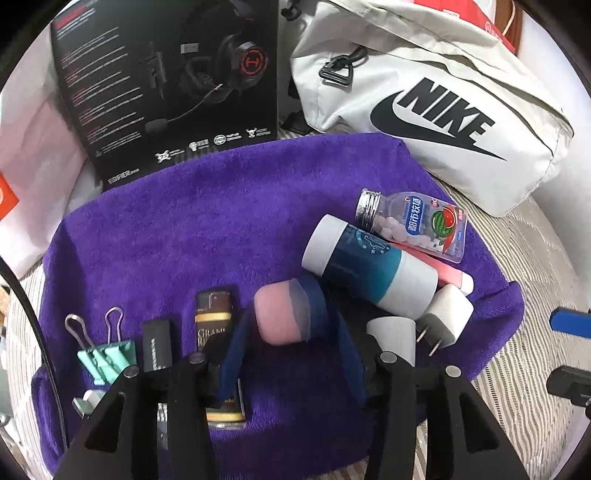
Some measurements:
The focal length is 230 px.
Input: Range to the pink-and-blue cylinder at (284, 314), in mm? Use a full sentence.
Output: The camera is separated from the pink-and-blue cylinder at (284, 314) by 110mm.
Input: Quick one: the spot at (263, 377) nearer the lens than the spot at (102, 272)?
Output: Yes
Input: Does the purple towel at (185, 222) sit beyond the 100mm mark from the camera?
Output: Yes
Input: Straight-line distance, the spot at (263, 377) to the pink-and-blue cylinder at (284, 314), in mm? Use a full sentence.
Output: Measured point to point, the spot at (263, 377) and the pink-and-blue cylinder at (284, 314) are 39mm apart.
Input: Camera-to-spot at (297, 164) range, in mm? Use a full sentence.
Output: The camera's distance to the spot at (297, 164) comes out to 179mm.
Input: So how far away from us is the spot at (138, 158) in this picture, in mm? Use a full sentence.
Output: The estimated depth of the spot at (138, 158) from the camera is 179mm.
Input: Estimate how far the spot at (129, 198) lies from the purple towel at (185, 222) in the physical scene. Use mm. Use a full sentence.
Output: Taking depth into account, the purple towel at (185, 222) and the spot at (129, 198) are 55mm apart.
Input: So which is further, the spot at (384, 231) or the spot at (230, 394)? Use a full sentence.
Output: Seen from the camera, of the spot at (384, 231) and the spot at (230, 394) the further one is the spot at (384, 231).
